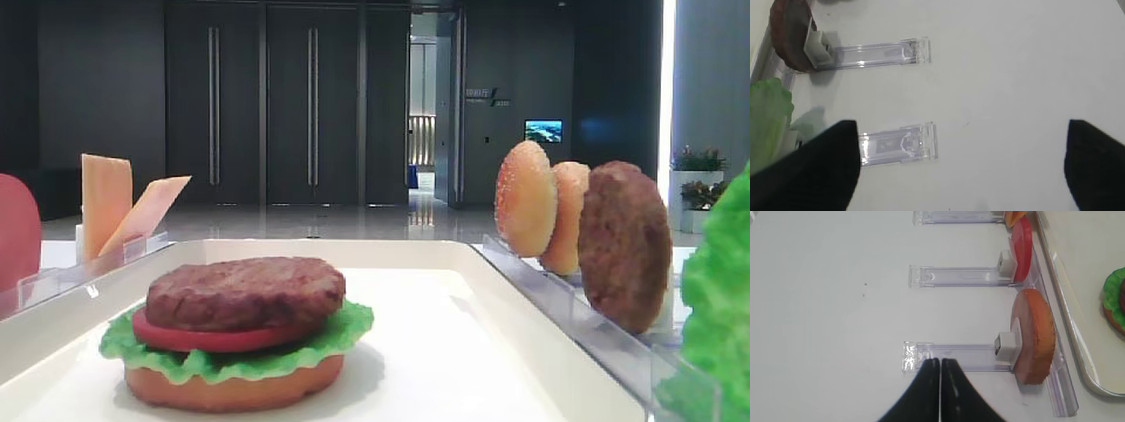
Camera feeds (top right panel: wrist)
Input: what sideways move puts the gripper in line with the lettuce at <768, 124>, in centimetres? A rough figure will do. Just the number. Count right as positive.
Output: -17
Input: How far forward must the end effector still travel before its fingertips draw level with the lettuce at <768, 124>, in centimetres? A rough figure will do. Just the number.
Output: 15
